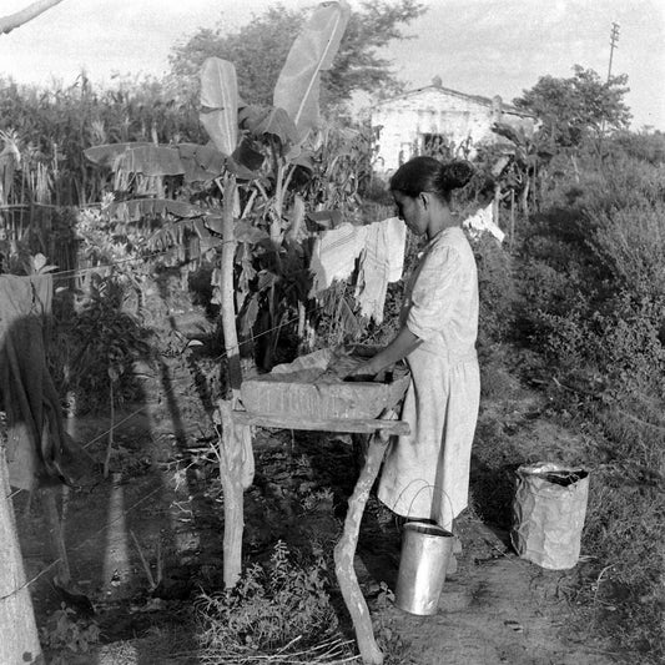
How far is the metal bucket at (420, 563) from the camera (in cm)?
323.8
